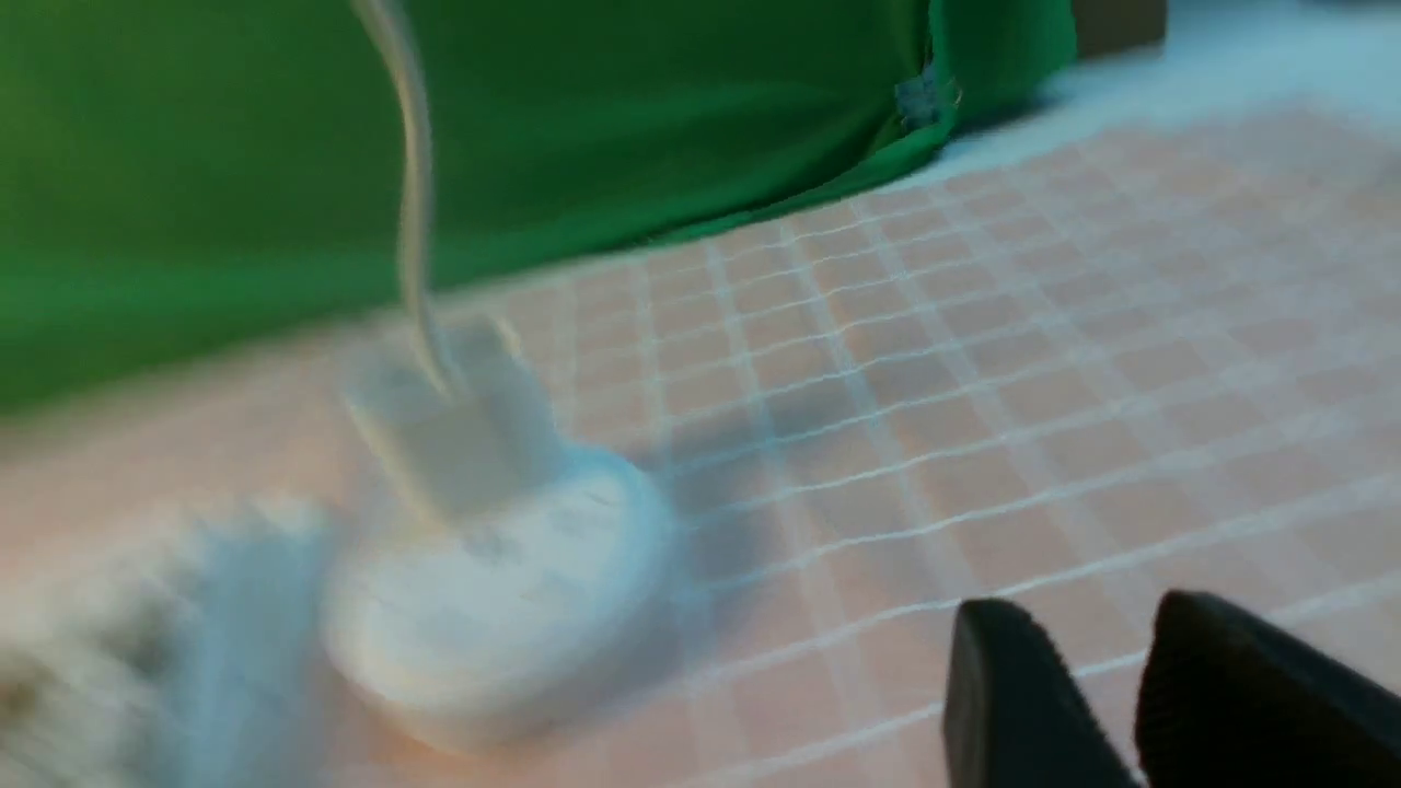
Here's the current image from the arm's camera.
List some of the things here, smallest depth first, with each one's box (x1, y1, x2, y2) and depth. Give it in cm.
- white round power strip: [326, 449, 676, 750]; 34.8 cm
- white power adapter: [324, 0, 678, 749]; 36.9 cm
- green cloth: [0, 0, 1075, 414]; 61.4 cm

